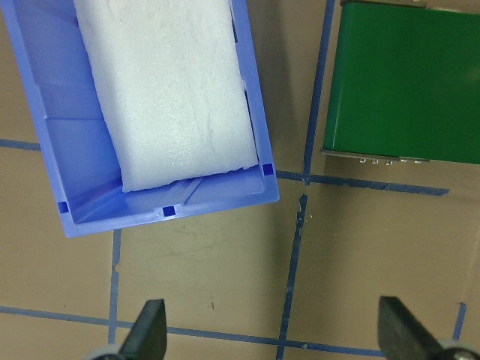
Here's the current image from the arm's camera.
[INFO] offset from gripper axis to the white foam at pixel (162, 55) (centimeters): 10.5 to the left, 17.3 up
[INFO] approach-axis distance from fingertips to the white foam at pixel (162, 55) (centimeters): 25.7
